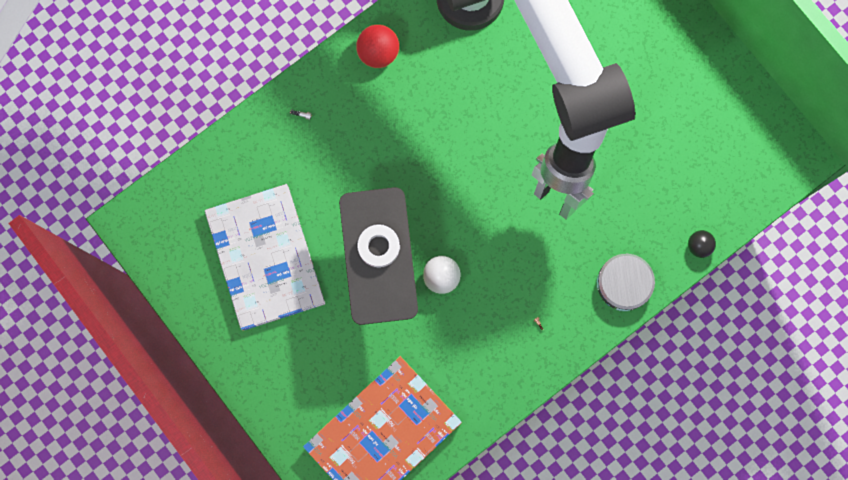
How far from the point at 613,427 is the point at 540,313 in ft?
2.599

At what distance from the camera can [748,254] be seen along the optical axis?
9.420ft

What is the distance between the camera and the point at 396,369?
2.065 metres

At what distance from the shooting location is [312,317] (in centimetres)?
210.7

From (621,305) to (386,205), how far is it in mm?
390

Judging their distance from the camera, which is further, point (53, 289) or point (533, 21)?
point (53, 289)

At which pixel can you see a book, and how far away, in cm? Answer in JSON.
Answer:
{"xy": [264, 257], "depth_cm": 209.9}

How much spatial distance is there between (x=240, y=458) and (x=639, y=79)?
89.8cm

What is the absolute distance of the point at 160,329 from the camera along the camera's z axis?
8.245ft

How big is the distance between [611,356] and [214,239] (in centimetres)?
105.2

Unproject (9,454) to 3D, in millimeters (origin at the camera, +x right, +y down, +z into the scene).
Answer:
(-852, 441, 2816)

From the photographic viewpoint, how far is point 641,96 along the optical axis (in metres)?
2.156

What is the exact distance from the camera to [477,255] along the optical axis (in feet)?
6.956

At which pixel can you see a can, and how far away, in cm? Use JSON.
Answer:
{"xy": [625, 282], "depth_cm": 207.8}

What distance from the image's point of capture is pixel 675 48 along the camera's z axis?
2.167m

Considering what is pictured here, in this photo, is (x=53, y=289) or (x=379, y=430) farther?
(x=53, y=289)

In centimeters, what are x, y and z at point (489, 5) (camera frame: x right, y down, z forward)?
(10.2, -36.6, 214.2)

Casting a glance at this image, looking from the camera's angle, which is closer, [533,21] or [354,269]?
[533,21]

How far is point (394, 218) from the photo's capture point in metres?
2.002
